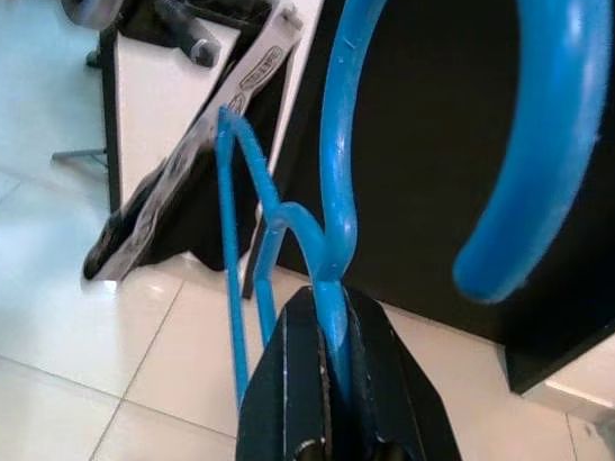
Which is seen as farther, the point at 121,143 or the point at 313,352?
the point at 121,143

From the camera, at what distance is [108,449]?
0.834m

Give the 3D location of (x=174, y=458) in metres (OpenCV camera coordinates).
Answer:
(-0.254, 0.436, 0.856)

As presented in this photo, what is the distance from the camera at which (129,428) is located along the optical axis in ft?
2.843

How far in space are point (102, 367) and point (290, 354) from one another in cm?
97.4

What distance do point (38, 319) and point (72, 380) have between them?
16.4cm

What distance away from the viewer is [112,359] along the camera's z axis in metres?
0.934

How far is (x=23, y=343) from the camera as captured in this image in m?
0.911

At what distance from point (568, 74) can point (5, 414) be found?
102.4 centimetres

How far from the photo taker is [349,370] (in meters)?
0.077

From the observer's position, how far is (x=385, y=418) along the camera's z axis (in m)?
0.066

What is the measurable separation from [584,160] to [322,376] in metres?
0.052

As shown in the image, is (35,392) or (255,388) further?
(35,392)

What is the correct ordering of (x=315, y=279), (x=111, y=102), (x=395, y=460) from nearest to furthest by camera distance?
(x=395, y=460) < (x=315, y=279) < (x=111, y=102)

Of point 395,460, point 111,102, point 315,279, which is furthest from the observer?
point 111,102

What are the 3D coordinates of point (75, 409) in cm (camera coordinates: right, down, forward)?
(-45.0, 34.8, 86.1)

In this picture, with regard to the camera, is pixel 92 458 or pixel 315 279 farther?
pixel 92 458

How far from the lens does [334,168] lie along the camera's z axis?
96mm

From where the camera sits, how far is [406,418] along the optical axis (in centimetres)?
6.7

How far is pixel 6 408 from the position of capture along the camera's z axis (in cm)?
82.4

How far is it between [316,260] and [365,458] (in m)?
0.040

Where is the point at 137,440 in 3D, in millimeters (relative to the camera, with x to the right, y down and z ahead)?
(-326, 403, 856)

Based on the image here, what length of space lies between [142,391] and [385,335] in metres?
0.961
